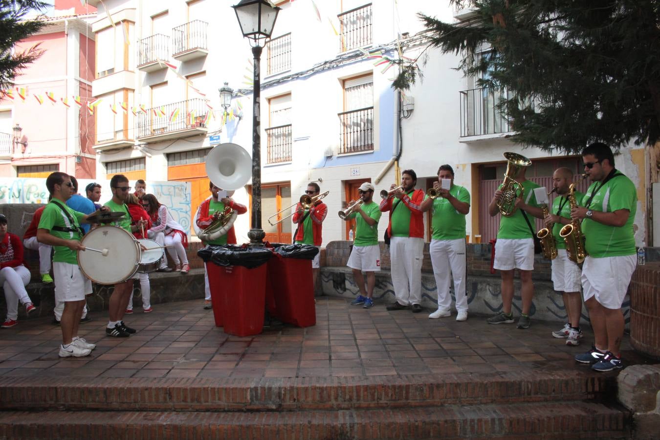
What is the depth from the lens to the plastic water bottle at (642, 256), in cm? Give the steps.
Opposite edges: (640, 246), (642, 265)
Actual size parallel to the image plane ~ 21.5 cm
Size in pixels = sqrt((642 - 640)**2 + (265 - 246)**2) = 19 px
Focal length ~ 500 px
Distance = focal length * actual size / size in pixels = 500 * 21.5 / 19 = 565.8 cm
